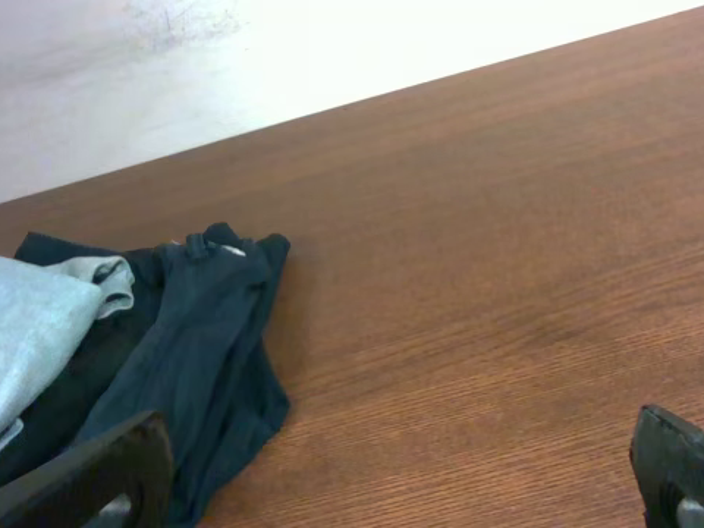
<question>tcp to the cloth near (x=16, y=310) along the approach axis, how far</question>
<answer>Around 14.6 centimetres to go.</answer>
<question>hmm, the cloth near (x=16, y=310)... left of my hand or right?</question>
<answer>Left, that's it.</answer>
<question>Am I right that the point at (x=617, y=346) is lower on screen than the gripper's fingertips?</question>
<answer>No.</answer>
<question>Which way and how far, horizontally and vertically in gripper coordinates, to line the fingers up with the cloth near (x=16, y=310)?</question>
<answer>Move the gripper 20.9 centimetres left and 6.2 centimetres down.</answer>
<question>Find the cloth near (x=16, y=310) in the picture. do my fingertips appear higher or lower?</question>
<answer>The fingertips are lower in the picture.</answer>
